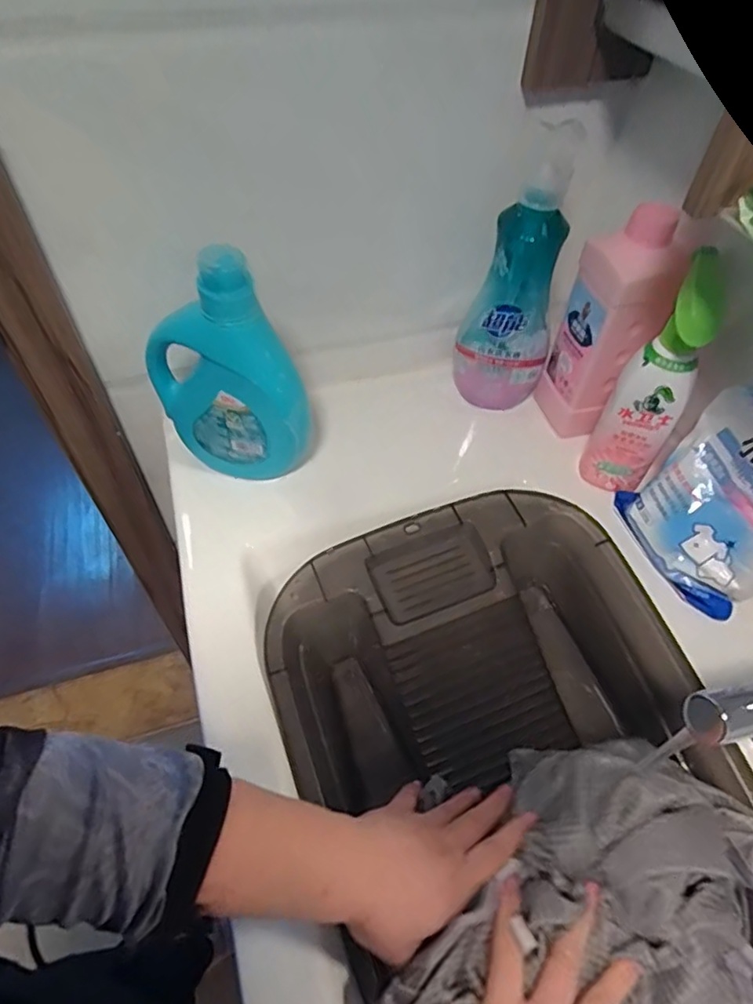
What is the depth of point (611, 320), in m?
0.559
